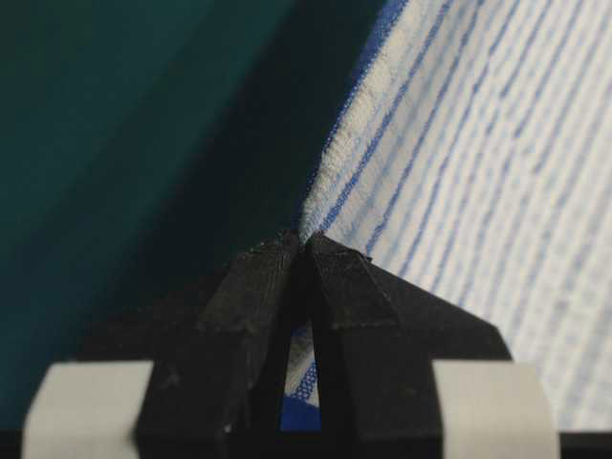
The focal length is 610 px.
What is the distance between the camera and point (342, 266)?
0.13m

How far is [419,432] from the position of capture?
2.84 inches

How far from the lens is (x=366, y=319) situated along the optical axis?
9.8cm

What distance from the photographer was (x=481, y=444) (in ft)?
0.23

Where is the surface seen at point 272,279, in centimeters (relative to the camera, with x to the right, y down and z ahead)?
(-0.5, 1.1, 11.9)

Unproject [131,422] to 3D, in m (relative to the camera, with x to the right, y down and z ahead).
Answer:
(-0.020, 0.024, 0.074)

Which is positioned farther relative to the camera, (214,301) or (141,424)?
(214,301)

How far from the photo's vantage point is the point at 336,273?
0.404ft

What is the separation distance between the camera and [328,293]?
0.11 meters

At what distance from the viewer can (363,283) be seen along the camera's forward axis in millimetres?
115

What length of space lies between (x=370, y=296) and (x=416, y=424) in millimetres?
36

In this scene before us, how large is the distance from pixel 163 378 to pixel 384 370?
1.20 inches

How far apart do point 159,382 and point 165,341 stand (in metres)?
0.01

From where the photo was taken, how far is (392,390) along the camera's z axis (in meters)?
0.08

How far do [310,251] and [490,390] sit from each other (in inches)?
2.93

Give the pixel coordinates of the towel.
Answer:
[478, 172]
